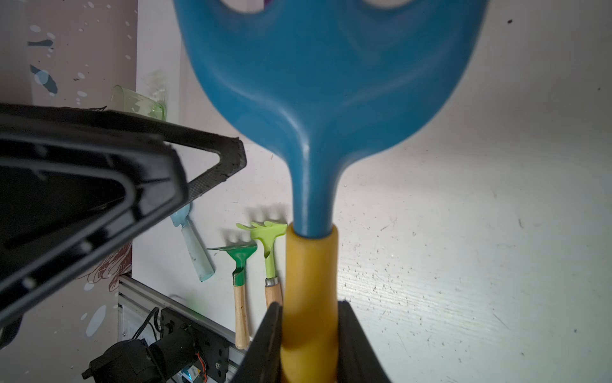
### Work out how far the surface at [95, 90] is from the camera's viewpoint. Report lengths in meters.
0.504

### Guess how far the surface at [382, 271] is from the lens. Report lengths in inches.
10.1

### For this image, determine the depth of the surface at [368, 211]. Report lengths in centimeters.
26.3

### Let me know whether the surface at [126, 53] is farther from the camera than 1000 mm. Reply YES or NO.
NO

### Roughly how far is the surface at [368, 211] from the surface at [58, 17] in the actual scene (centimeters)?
71.8

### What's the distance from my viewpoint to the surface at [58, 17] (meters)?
0.448

